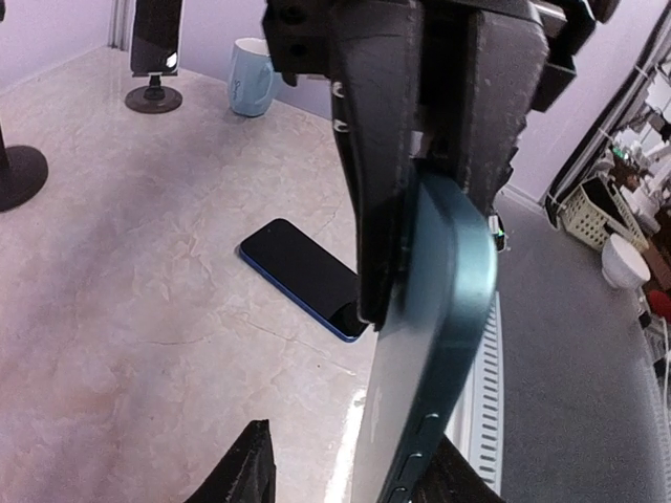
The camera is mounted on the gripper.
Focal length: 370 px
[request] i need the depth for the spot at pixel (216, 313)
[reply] 307 millimetres
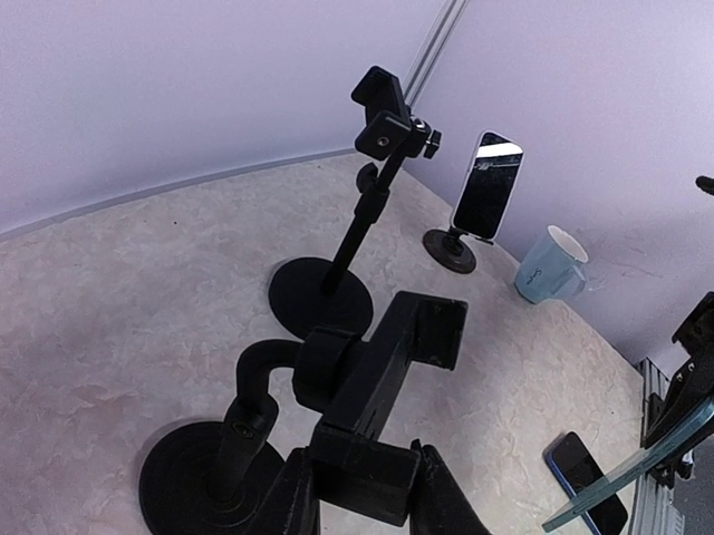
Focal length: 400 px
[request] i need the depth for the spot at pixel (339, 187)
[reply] 610 millimetres
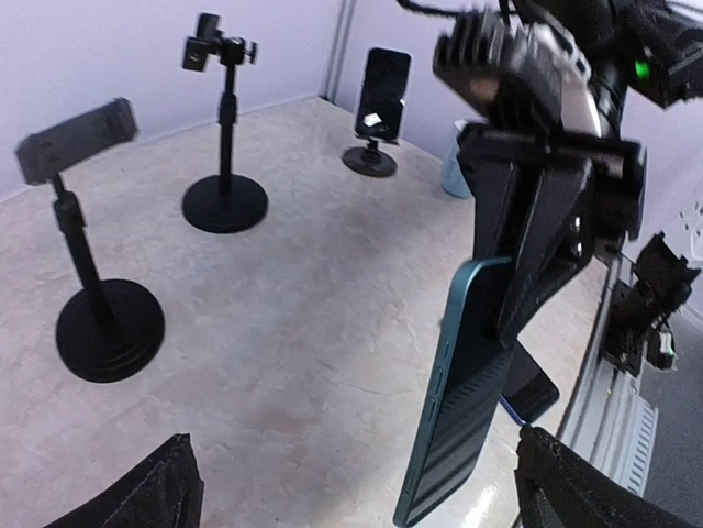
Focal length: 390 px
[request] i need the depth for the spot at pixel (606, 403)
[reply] 367 millimetres
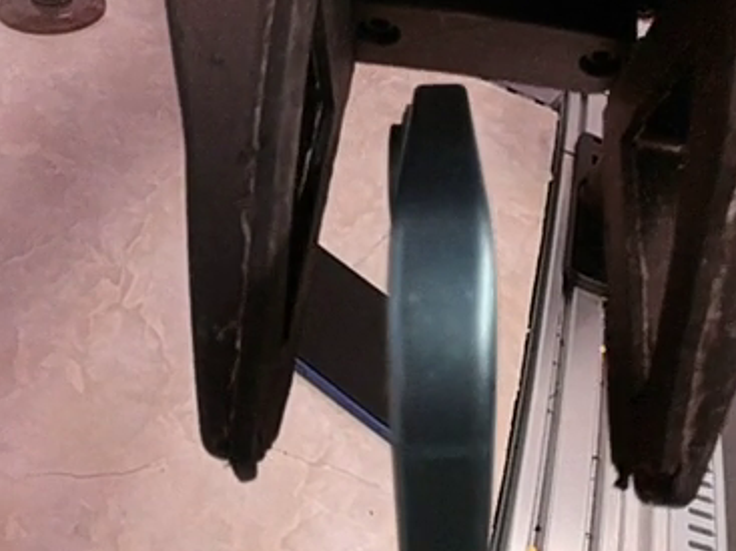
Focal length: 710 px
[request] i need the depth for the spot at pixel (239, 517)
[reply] 287 millimetres
